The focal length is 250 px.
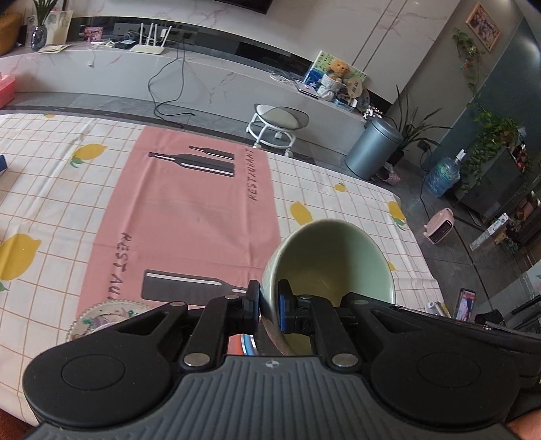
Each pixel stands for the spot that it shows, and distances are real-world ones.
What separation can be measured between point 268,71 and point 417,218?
57.60 inches

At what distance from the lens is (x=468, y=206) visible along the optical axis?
228.2 cm

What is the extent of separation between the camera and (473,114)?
163.2 cm

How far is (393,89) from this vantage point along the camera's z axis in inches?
61.02

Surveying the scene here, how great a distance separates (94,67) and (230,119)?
0.945 metres

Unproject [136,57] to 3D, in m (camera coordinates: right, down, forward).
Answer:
(-0.749, -0.936, 1.018)

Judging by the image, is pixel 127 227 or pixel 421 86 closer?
pixel 127 227

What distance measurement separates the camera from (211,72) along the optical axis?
118.8cm

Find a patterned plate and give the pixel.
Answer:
(105,316)

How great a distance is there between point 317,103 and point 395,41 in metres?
0.796

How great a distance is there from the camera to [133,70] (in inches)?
42.26

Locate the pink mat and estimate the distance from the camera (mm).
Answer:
[189, 217], 377 mm

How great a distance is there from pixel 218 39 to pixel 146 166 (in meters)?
1.344

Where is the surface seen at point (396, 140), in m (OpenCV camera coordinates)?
(0.777, -0.532, 1.369)

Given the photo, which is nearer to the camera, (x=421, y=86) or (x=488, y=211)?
(x=421, y=86)

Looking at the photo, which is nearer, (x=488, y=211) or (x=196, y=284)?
(x=196, y=284)

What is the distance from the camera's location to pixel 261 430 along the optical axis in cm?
3.7

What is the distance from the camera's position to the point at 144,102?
4.051ft

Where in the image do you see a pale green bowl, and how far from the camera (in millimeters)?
(333,261), 169 millimeters

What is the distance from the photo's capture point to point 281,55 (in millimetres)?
1378
